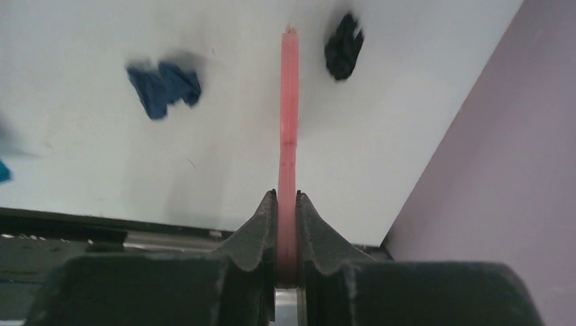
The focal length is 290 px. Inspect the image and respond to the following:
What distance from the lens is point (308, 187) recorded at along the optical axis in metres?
0.342

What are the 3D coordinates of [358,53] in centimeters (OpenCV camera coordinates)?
(6.6, -10.5, 28.1)

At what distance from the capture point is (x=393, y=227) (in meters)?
0.462

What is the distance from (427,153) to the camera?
365mm

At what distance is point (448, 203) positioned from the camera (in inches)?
15.28

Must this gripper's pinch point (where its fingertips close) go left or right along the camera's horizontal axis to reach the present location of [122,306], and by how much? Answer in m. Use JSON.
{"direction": "left", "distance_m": 0.016}

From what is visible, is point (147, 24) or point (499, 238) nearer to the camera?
point (147, 24)

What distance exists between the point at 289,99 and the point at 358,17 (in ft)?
0.516

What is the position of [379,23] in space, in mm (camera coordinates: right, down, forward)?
(83, -131, 272)

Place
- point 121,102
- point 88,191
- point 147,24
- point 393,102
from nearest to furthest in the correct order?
point 147,24
point 121,102
point 88,191
point 393,102

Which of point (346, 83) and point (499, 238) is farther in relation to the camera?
point (499, 238)

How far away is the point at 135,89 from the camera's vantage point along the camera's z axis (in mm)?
246

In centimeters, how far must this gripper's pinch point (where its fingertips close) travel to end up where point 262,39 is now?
16.3

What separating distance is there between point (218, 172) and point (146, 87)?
106 mm

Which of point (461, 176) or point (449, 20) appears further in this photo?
point (461, 176)

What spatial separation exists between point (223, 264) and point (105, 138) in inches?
10.85

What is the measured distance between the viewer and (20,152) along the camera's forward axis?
9.66 inches

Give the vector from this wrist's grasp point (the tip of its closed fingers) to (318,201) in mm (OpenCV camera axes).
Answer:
(36, 30, 207)

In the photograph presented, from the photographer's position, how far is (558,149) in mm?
289

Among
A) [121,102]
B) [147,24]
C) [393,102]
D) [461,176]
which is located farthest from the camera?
[461,176]

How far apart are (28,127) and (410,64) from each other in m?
0.352

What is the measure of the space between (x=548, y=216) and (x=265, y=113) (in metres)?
0.298

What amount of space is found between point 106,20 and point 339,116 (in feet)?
0.715

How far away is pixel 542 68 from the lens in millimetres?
310

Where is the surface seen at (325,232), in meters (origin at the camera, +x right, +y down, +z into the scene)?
(0.011, 0.022, 0.093)

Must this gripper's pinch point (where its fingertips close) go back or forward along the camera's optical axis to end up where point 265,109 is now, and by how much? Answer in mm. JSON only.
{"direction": "forward", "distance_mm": 134}

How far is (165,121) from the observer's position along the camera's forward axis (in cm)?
26.5
